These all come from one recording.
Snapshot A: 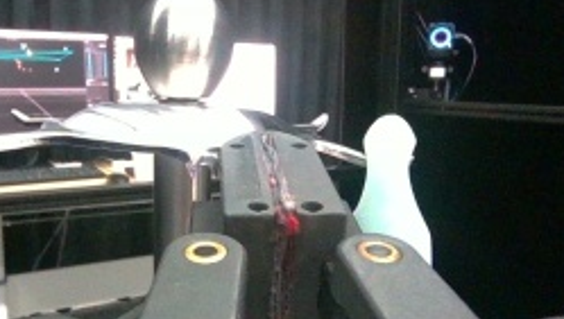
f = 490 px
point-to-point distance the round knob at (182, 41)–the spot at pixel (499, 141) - 1.4m.
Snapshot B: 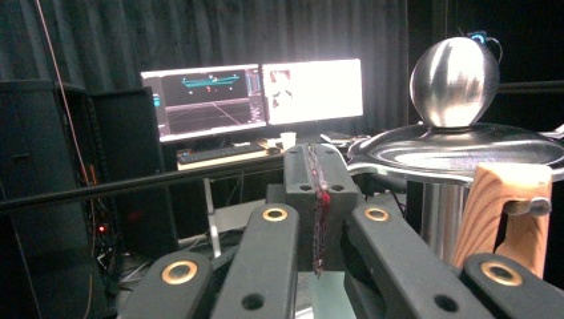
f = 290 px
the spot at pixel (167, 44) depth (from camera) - 1.8m.
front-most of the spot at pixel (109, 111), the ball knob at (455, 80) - The ball knob at (455, 80).
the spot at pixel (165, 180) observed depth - 1.0m.
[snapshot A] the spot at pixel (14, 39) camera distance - 1.4m.
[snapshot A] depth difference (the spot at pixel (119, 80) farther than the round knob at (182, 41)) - 1.4m.
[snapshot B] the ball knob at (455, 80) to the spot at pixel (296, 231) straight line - 0.1m.
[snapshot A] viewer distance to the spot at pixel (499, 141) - 1.4m.
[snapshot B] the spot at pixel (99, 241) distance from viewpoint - 1.6m.
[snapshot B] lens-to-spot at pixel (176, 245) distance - 1.6m.
